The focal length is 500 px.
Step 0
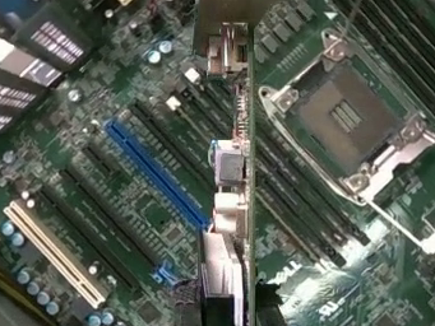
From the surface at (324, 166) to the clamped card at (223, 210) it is 19 cm.
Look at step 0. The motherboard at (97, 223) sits 33 cm from the camera.
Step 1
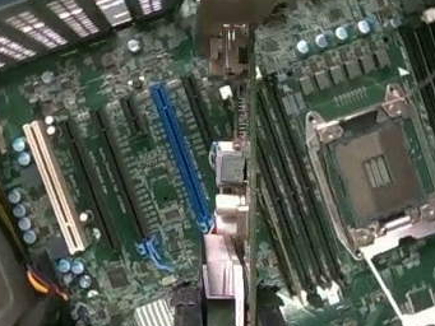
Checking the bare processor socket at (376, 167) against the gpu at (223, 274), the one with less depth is the gpu.
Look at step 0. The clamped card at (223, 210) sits 15 cm from the camera.
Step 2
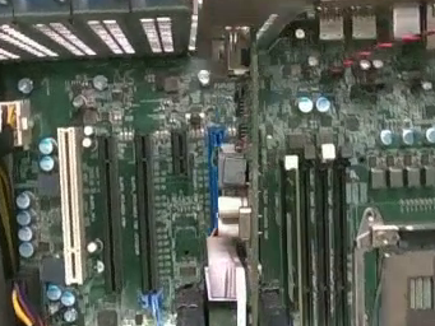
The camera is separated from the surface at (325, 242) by 29 cm.
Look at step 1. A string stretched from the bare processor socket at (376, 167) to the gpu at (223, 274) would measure 22 cm.
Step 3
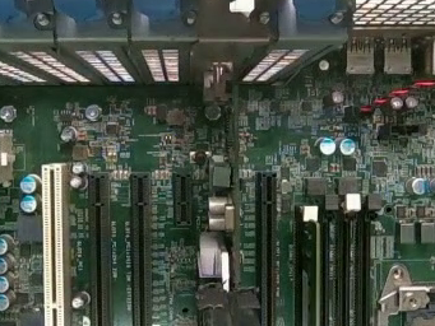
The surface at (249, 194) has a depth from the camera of 25 cm.
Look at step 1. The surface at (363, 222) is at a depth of 33 cm.
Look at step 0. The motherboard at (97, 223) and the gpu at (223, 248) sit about 19 cm from each other.
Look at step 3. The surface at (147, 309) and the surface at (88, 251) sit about 4 cm from each other.
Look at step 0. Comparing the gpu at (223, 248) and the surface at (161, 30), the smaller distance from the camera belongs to the gpu at (223, 248).
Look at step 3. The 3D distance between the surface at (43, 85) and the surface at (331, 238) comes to 16 cm.
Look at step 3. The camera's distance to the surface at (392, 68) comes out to 24 cm.
